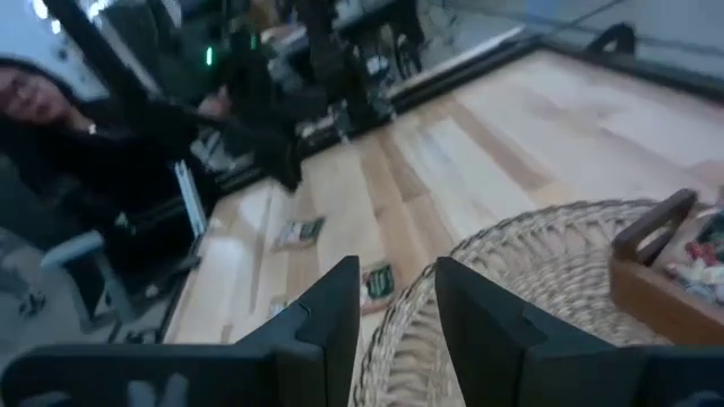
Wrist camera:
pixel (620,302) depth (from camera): 0.267 meters
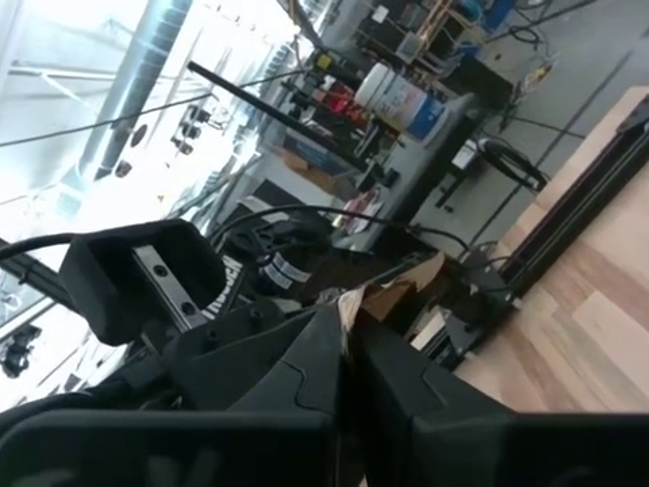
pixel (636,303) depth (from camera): 0.475 meters
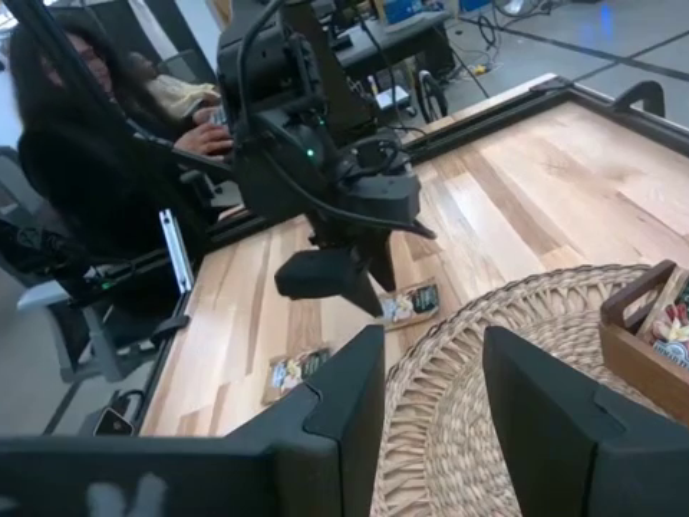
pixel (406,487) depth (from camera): 0.349 meters
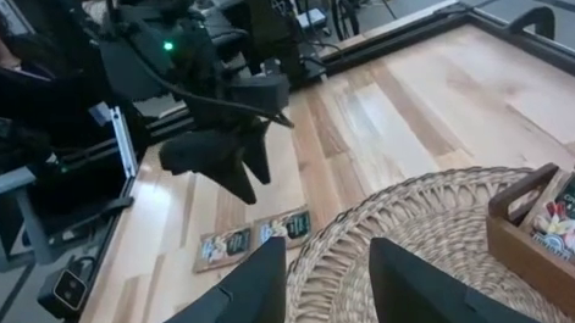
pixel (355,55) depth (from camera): 0.831 meters
